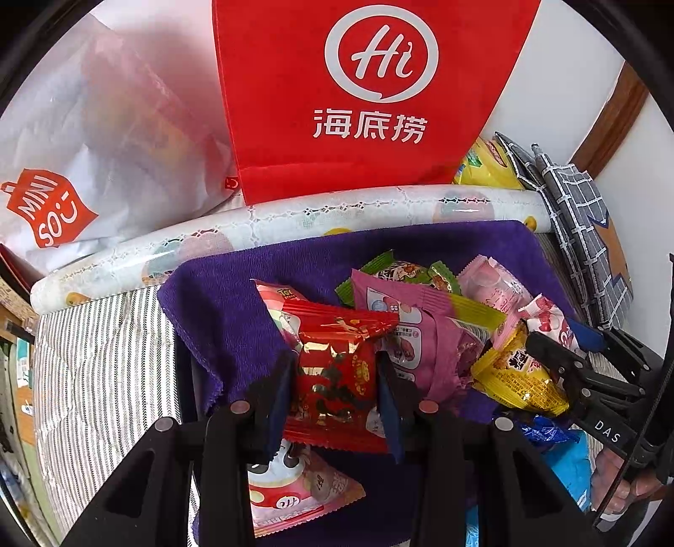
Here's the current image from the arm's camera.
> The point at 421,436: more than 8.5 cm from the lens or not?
no
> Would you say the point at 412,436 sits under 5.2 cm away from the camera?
no
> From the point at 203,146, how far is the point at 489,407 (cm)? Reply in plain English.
The real-world distance between the point at 203,146 and the point at 489,407 is approximately 33.2 cm.
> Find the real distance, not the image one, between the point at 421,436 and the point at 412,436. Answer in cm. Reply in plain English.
From the point at 421,436 to the point at 412,436 it is 0.3 cm.
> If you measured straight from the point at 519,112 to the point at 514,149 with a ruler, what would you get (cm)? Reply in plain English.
Between the point at 519,112 and the point at 514,149, the distance is 7.9 cm.
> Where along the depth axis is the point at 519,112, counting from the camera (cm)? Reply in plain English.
The estimated depth of the point at 519,112 from the camera is 25.4 cm.
